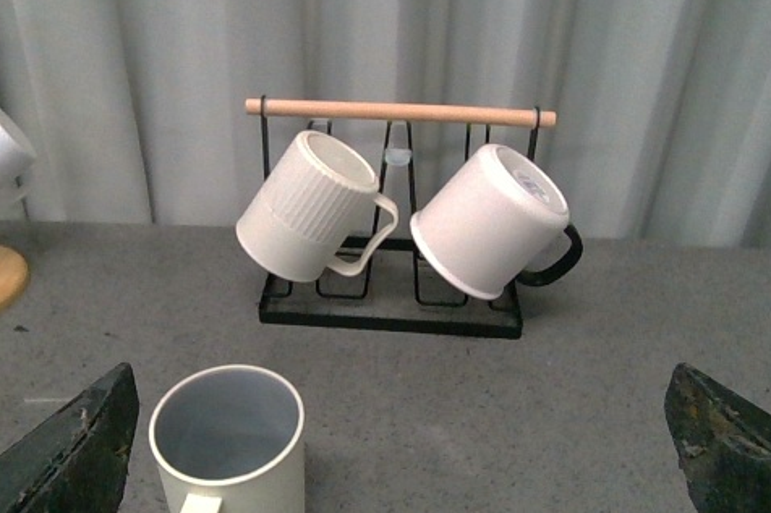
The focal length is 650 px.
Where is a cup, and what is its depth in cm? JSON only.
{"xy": [225, 431], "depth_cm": 40.1}
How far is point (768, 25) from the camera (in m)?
0.58
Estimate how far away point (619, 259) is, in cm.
65.5
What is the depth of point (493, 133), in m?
0.56
